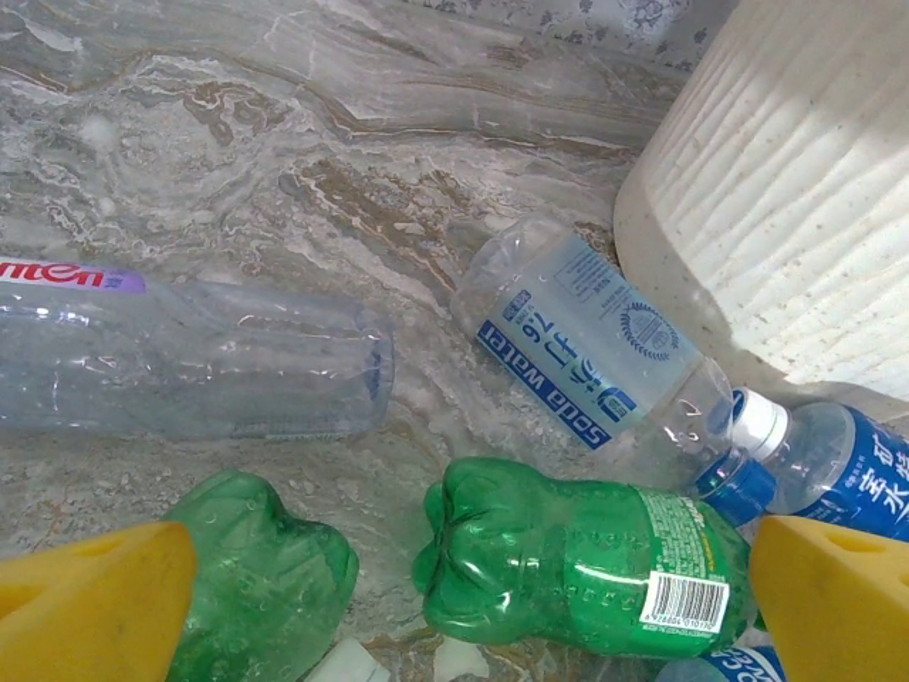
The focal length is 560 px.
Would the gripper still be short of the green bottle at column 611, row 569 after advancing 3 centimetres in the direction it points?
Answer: Yes
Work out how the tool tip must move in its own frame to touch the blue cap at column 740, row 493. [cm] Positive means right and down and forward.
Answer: 11.5, 8.7, 11.6
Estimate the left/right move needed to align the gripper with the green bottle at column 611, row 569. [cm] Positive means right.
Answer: 4.7
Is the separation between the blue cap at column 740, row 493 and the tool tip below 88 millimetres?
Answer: No
